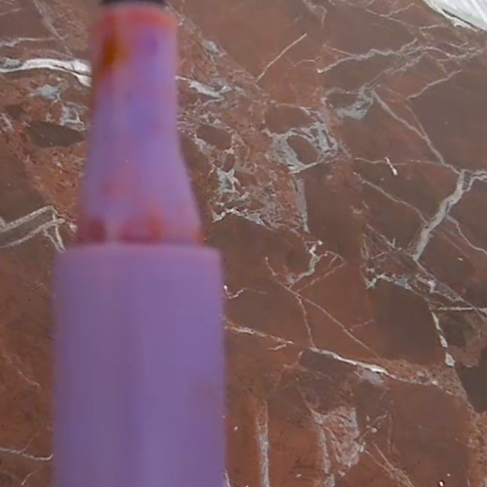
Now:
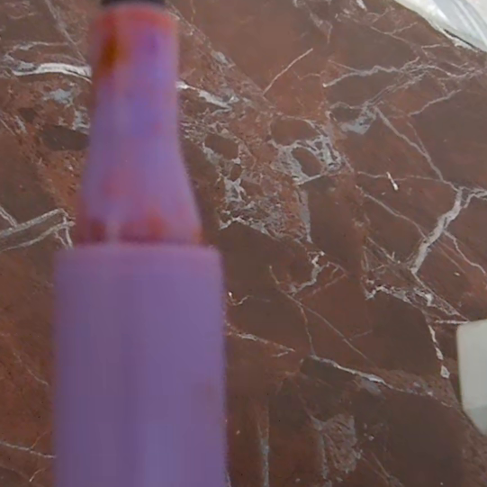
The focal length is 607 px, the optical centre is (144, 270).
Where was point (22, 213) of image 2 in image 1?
[11, 212]
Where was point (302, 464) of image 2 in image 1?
[302, 459]
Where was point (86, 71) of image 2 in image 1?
[76, 67]
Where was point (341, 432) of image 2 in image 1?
[343, 425]
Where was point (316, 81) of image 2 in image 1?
[310, 67]
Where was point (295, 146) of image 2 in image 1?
[290, 134]
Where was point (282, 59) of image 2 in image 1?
[275, 46]
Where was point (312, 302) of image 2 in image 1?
[311, 292]
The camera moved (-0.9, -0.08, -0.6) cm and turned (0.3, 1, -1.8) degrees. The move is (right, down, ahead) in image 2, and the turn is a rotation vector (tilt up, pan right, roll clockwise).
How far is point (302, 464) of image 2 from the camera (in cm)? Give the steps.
Match in image 1: (302, 459)
Lens distortion: small, but non-square pixels can throw off triangulation
Depth by eye ≈ 28.2 cm
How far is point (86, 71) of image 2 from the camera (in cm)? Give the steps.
Match in image 1: (76, 67)
Lens distortion: small, but non-square pixels can throw off triangulation
Depth by eye ≈ 33.5 cm
